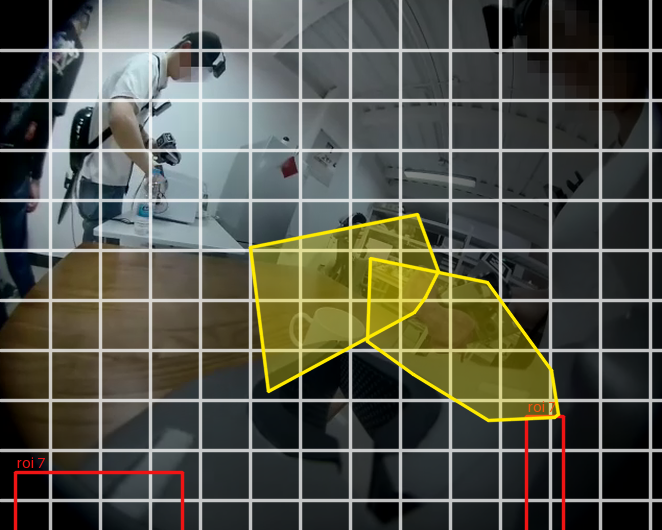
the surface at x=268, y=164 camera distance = 42.5in.
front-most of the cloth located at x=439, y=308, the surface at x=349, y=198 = The cloth located at x=439, y=308.
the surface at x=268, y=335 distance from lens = 11.1in.
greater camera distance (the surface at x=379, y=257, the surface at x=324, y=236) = The surface at x=379, y=257.
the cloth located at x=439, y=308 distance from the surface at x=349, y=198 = 106.3in.
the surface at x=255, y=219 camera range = 47.6in.
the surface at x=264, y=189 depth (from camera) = 45.5in.
